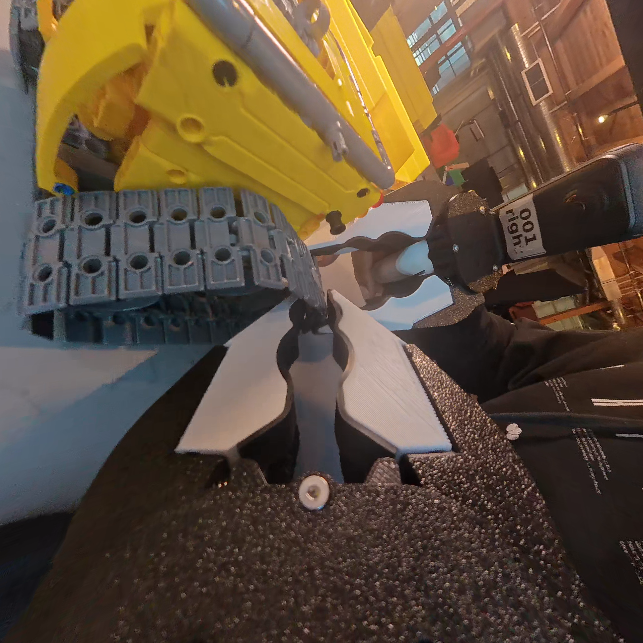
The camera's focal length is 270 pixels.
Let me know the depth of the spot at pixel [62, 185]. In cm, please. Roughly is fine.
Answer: 8cm
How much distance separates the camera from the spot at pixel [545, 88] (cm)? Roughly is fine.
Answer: 433cm
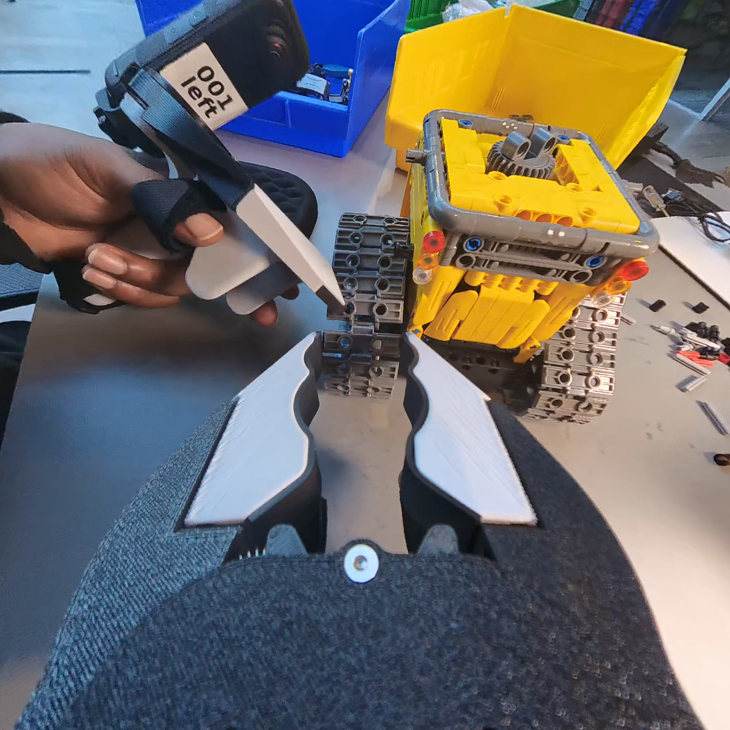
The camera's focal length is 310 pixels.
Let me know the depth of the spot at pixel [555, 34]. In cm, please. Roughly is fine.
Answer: 39cm
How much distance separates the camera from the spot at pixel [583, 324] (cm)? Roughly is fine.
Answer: 17cm
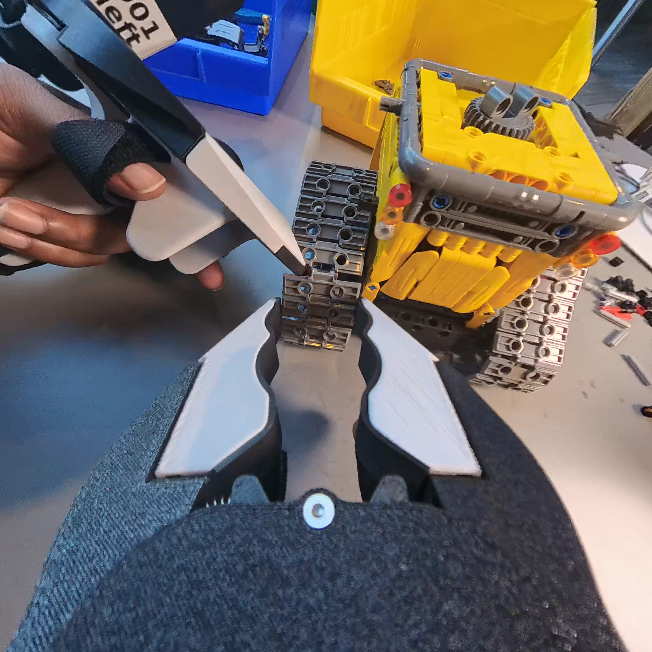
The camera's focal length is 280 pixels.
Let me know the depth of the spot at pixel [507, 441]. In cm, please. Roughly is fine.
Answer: 7cm
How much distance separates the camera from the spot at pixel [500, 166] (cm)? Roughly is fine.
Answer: 9cm
